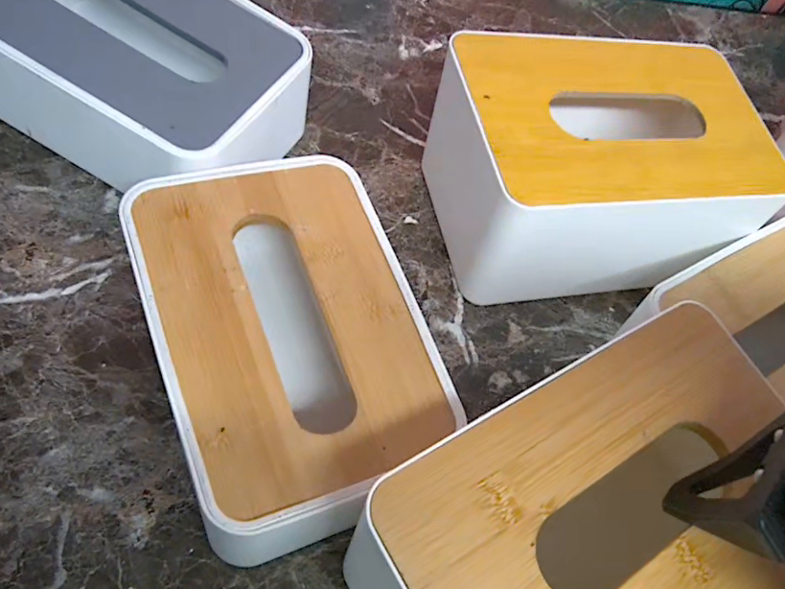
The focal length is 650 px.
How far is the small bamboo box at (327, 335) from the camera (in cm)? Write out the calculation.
True span: about 12.2 cm
Opposite edges: (165, 383), (418, 309)
Span in pixels = sqrt((418 - 165)^2 + (383 - 309)^2) = 264 px
Depth = focal length * true span / span in pixels = 650 * 12.2 / 264 = 30.0 cm
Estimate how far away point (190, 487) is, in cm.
32.1
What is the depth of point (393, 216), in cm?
43.1
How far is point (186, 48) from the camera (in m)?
0.374
